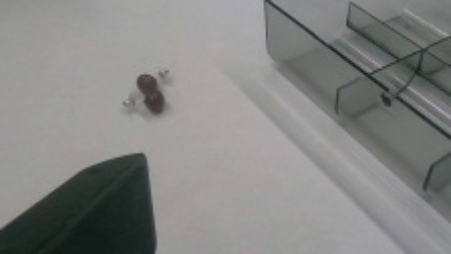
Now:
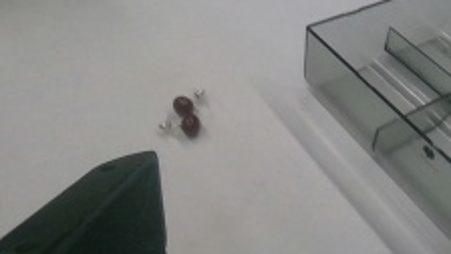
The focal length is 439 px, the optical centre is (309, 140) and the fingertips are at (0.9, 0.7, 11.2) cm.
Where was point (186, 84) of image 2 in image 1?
[150, 65]
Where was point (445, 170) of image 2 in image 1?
[406, 118]
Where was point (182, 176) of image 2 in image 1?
[145, 148]
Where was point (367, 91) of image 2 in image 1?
[326, 52]
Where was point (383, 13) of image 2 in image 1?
out of view
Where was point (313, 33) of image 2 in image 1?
[271, 3]
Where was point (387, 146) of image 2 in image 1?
[353, 110]
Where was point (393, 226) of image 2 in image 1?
[361, 185]
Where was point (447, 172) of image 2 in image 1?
[409, 120]
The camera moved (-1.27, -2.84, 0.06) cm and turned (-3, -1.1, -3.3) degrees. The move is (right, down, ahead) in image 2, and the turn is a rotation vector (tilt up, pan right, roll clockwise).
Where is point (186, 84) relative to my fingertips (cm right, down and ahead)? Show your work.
In image 1: (150, 65)
Lens distortion: small
Corrected for the turn = (150, 65) rotated by (3, 1.1, 3.3) degrees = (163, 33)
Parallax in y = 33 − 84 = -51 px
Pixels from centre = 33 − 140 = -107 px
Depth = (focal length × move down − pixels from centre × move ahead) / parallax = (439 × (-2.84) − (-107) × 0.06) / (-51) = (-1246.76 − (-6.42)) / (-51) = -1240.34 / (-51) = 24.3 cm
Right of the camera = (x − centre x) × depth / focal length = (186 − 309) × 24.3 / 439 = -6.8 cm
Down from the camera = (y − centre y) × depth / focal length = (84 − 140) × 24.3 / 439 = -3.1 cm
From the fingertips = (right, down, depth) − fingertips = (-6.8, -3.1, 24.3) − (0.9, 0.7, 11.2) = (-7.7, -3.8, 13.1) cm
Between the fingers? no
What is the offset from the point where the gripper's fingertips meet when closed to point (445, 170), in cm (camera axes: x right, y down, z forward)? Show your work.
In image 1: (406, 118)
Lens distortion: small
Corrected for the turn = (406, 118) rotated by (3, 1.1, 3.3) degrees = (417, 101)
Parallax in y = 101 − 170 = -69 px
Pixels from centre = 101 − 140 = -39 px
Depth = (focal length × move down − pixels from centre × move ahead) / parallax = (439 × (-2.84) − (-39) × 0.06) / (-69) = (-1246.76 − (-2.34)) / (-69) = -1244.42 / (-69) = 18.0 cm
Right of the camera = (x − centre x) × depth / focal length = (445 − 309) × 18.0 / 439 = 5.6 cm
Down from the camera = (y − centre y) × depth / focal length = (170 − 140) × 18.0 / 439 = 1.2 cm
From the fingertips = (right, down, depth) − fingertips = (5.6, 1.2, 18.0) − (0.9, 0.7, 11.2) = (4.7, 0.5, 6.8) cm
Between the fingers? no
